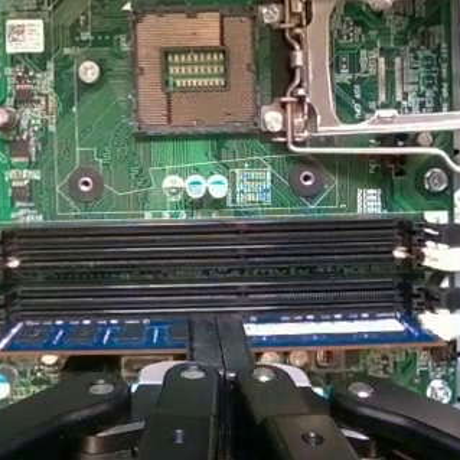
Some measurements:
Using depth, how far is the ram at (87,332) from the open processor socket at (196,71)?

0.092 m

